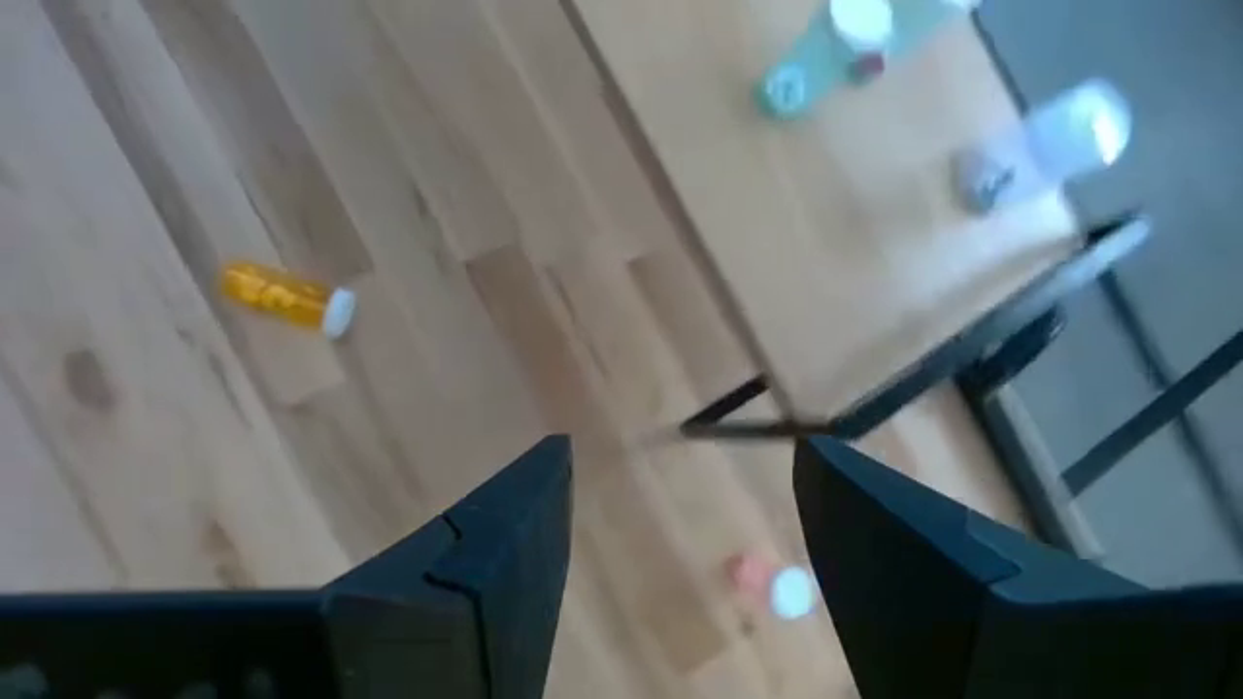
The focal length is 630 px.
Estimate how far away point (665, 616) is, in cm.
39.1
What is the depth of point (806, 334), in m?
0.269
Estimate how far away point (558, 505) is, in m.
0.088
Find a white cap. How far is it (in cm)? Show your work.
Pixel: (338, 313)
Endpoints: (330, 338), (346, 290)
Apparent size = sqrt((346 - 330)**2 + (338 - 290)**2) = 51 px
Physical size ~ 2.9 cm
Depth = focal length * physical size / apparent size = 630 * 2.9 / 51 = 35.8 cm
